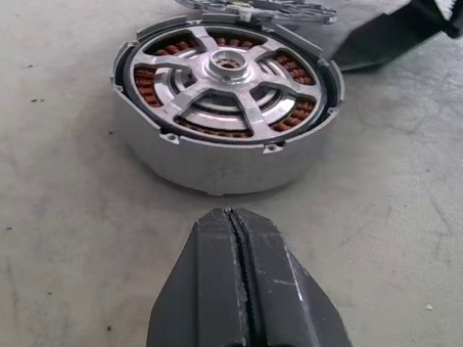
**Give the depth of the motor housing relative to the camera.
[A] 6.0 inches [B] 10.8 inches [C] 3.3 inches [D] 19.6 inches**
[A]

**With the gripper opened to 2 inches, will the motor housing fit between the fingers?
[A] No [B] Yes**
[A]

